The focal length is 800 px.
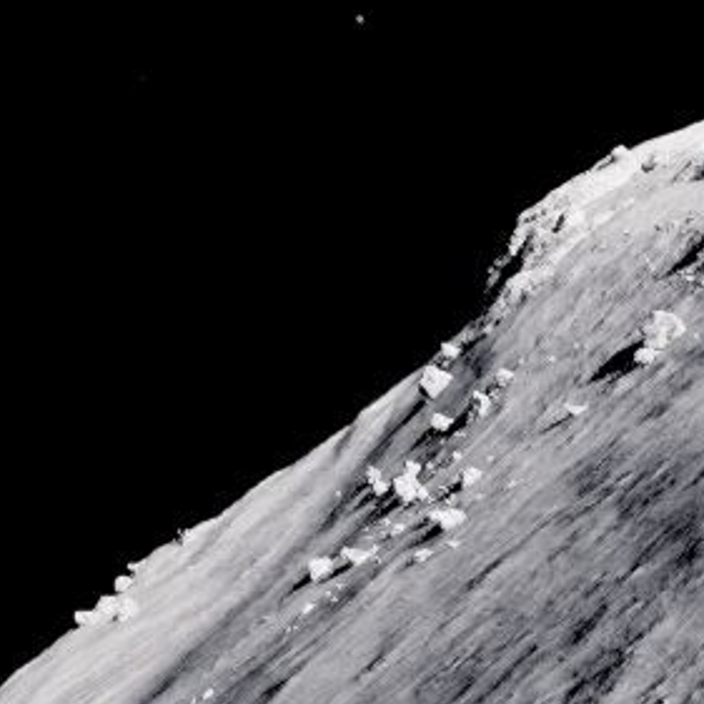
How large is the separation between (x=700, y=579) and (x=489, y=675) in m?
3.68

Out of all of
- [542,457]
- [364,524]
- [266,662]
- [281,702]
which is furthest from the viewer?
[364,524]

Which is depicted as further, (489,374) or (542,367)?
(489,374)

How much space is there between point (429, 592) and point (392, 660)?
187 inches

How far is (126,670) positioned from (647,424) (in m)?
62.4

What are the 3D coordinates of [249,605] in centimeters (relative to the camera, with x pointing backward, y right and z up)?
(-6245, -846, -2046)

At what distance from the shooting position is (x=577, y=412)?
37680 mm

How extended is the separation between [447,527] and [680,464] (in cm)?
1338

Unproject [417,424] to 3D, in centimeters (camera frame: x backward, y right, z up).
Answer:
(-8089, 544, -752)

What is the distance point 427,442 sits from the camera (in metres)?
68.2

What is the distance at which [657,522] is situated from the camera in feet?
54.5

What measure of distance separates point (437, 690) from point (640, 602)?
13.2 feet

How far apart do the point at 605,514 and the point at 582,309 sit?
46.3 meters

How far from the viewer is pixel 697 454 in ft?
64.1

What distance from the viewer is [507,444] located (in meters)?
43.2

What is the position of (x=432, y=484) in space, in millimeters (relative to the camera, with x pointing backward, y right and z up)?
(-48684, 4170, -8052)

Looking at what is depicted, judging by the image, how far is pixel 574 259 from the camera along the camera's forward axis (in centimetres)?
8265

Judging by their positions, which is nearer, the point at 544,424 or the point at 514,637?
the point at 514,637

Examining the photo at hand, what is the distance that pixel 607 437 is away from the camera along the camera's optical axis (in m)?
28.9

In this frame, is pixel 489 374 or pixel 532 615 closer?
pixel 532 615

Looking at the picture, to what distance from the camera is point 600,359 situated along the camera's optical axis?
47.0m

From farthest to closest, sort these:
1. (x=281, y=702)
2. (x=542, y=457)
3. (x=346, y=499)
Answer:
(x=346, y=499) > (x=542, y=457) > (x=281, y=702)

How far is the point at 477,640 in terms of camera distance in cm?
1646
